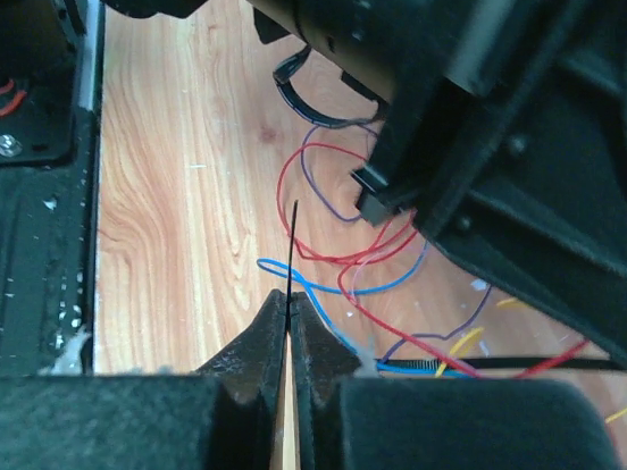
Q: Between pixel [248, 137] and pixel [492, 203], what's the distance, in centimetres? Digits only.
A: 22.1
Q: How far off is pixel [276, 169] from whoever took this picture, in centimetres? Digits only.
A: 30.3
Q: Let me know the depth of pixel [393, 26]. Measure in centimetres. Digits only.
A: 12.1
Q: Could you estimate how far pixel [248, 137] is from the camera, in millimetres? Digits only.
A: 314
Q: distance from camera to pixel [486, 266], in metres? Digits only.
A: 0.138
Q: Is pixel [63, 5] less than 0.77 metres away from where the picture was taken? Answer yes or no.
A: yes
